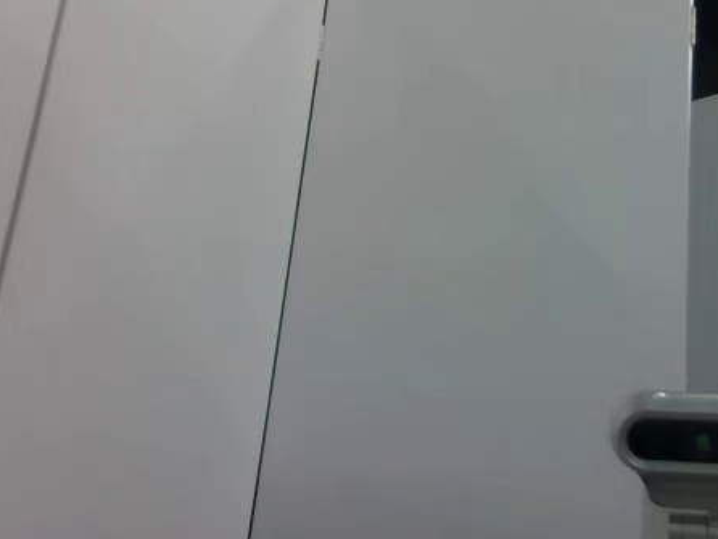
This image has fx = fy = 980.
Operator: Which has the lower depth value, the spot at pixel (189, 338) or the spot at pixel (33, 115)?
Robot: the spot at pixel (33, 115)
Operator: Compare the depth of the spot at pixel (86, 359) and the spot at pixel (218, 481); which is closer to the camera?
Robot: the spot at pixel (86, 359)
Operator: From the camera, how far is the spot at pixel (87, 235), in centimeters?
Robot: 68.4 cm
Operator: What's the as-the-crow-flies distance from the spot at pixel (218, 481) to the spot at pixel (338, 263), in centimeters?
Robot: 23.5 cm
Operator: What's the depth to the spot at pixel (338, 263), in centimeters?
Robot: 94.8 cm
Operator: What's the depth of the spot at pixel (379, 512) in this frame, in centimeters?
Robot: 87.7 cm
